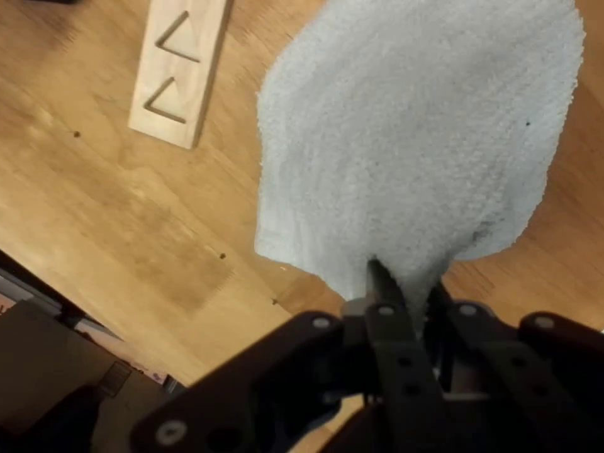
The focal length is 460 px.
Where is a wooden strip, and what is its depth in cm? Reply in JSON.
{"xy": [185, 21], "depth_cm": 34.4}
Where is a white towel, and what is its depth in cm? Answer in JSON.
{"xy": [417, 92], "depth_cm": 15.0}
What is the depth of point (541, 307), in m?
0.41
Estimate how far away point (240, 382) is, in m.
0.10
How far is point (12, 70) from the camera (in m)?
0.38
